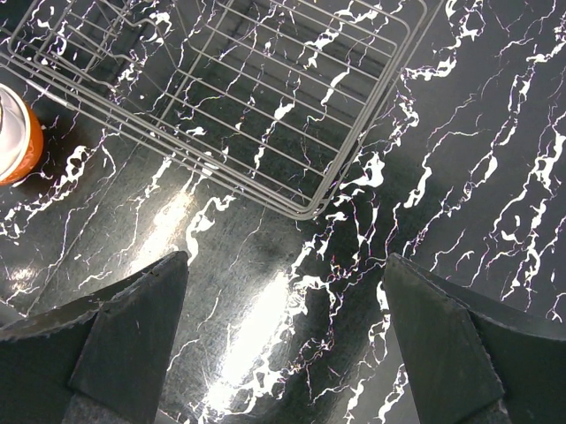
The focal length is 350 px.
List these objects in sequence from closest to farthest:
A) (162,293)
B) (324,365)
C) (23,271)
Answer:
(162,293), (324,365), (23,271)

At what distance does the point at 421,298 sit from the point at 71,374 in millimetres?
94

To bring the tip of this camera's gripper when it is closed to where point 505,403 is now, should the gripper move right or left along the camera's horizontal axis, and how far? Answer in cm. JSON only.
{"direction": "right", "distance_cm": 4.4}

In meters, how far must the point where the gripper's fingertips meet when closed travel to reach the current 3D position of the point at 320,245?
0.238

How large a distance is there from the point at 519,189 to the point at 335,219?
20.5 cm

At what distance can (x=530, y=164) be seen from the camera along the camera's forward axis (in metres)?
0.379

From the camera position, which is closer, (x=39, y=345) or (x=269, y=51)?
(x=39, y=345)

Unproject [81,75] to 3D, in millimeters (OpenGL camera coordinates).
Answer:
(-249, 170, -416)

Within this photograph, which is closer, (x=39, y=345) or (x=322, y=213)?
(x=39, y=345)

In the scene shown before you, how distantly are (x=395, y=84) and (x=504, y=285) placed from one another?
252 mm

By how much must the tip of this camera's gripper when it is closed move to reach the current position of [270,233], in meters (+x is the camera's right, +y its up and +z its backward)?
(-0.016, -0.001, -0.238)

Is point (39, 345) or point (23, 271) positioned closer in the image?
point (39, 345)

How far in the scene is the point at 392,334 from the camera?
37.1 centimetres

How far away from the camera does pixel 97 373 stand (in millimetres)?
81

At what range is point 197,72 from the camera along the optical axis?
0.410 meters

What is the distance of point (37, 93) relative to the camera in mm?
419

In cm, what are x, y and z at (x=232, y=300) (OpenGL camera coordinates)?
(-6.0, -9.4, -38.3)

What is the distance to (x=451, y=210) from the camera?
1.243ft

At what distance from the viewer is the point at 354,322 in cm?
37.4

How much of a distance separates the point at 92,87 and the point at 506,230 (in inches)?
19.96

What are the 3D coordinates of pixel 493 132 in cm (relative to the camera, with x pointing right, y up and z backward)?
(23.1, 9.4, -38.4)

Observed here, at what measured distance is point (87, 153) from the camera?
0.408m

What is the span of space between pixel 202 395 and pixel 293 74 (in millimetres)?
376

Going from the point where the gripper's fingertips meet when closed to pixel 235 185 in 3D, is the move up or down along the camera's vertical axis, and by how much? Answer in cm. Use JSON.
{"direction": "up", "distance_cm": 5.3}

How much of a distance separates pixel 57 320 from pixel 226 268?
1.019ft

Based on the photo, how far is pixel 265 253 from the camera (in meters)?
0.386

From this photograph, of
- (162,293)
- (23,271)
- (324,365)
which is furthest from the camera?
(23,271)
